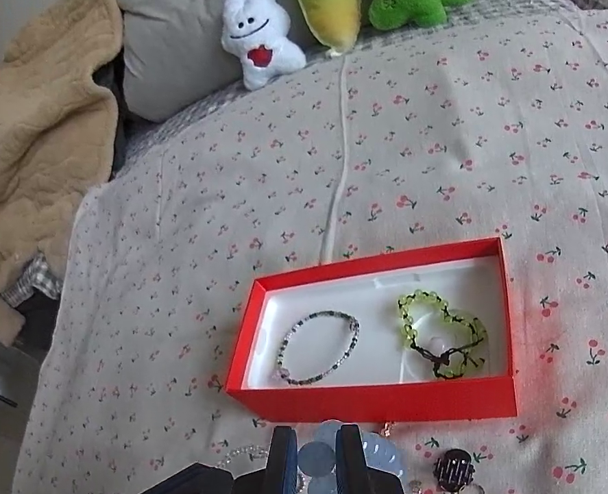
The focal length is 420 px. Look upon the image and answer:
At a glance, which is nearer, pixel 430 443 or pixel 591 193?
pixel 430 443

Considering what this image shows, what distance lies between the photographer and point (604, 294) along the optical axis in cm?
22.4

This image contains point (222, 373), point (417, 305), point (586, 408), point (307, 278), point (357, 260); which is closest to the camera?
point (586, 408)

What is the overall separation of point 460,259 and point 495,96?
0.225m

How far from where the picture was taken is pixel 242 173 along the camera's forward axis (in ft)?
1.719

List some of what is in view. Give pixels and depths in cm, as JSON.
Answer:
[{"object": "blue hair clip", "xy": [324, 465], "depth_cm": 11.2}, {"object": "beige blanket", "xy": [22, 157], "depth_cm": 91.8}, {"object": "red box", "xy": [379, 401], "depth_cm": 22.6}]

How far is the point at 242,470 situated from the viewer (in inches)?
10.57

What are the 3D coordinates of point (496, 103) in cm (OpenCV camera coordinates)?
(18.7, -15.2, 37.4)

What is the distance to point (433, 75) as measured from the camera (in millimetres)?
423

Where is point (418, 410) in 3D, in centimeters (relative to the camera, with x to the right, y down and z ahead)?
(6.7, 9.3, 22.4)

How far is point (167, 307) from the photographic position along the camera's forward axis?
45.7cm

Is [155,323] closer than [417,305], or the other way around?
[417,305]

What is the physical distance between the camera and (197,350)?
376 millimetres

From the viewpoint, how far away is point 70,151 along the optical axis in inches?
34.72

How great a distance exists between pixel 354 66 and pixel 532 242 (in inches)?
13.39

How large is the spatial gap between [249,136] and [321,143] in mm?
116

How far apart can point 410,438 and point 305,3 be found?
638 mm

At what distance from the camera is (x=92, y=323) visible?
546 mm
